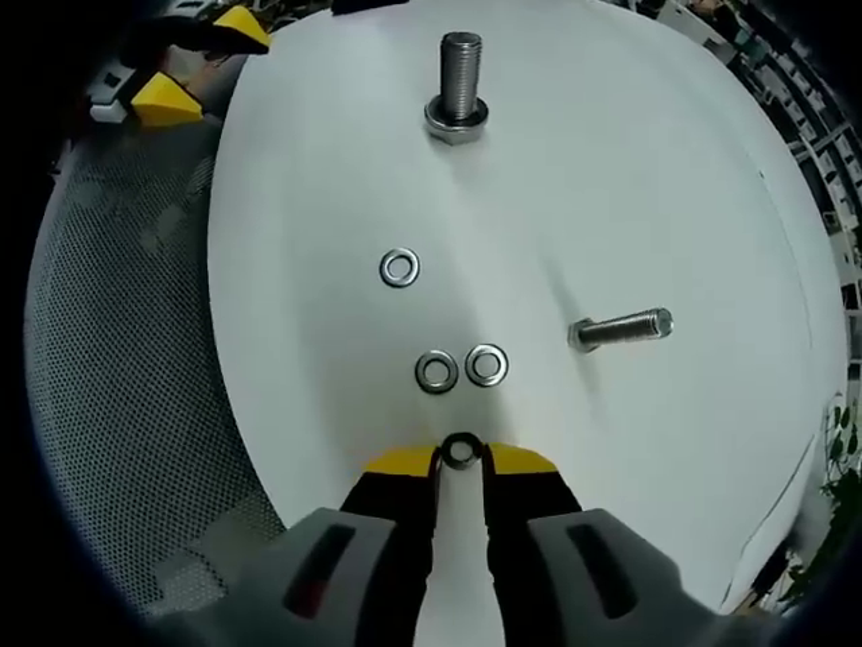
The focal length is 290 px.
Input: If you rotated the image a full 360 degrees, which side of the washer at [486, 349] would the thinner bolt at [651, 324] be on, left or right?
Output: right
Input: If a text caption were centered exactly between the washer at [486, 349] and the thinner bolt at [651, 324], on which side of the caption would the washer at [486, 349] be: left or right?
Output: left
Input: If the thinner bolt at [651, 324] and the washer at [486, 349] were slid sideways until both sat on one line of sight from the camera, which would block the view of the other, the thinner bolt at [651, 324] or the washer at [486, 349]?
Output: the thinner bolt
